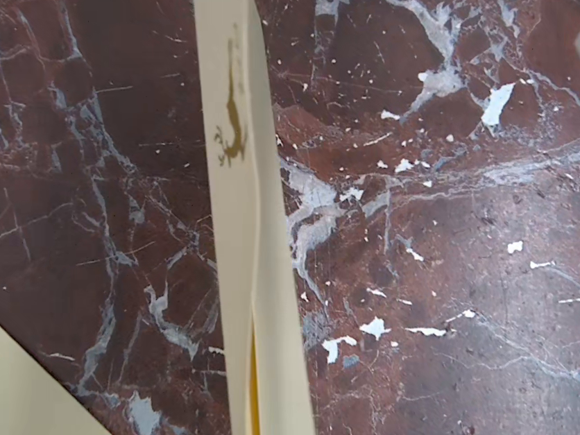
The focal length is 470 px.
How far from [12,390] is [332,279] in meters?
0.174

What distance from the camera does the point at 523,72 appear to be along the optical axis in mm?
272

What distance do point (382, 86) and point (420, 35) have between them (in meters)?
0.038

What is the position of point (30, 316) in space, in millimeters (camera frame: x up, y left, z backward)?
(-50, 140, -239)

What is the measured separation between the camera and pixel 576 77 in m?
0.272

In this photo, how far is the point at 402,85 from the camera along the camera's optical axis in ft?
0.886

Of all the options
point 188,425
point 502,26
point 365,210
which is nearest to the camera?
point 188,425

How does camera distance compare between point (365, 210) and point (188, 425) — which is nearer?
point (188, 425)

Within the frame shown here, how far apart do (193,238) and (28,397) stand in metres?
0.113

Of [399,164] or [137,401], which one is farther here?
[399,164]

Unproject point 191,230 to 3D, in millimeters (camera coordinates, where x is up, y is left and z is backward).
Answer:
(-7, 55, -251)

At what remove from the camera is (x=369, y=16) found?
279 mm

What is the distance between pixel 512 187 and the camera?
25.8 cm

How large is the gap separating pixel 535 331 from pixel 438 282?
5.0 cm

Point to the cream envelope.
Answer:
[233,91]

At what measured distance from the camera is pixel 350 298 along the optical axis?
0.803ft

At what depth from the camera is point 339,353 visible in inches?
9.40

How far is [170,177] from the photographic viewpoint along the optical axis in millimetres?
257
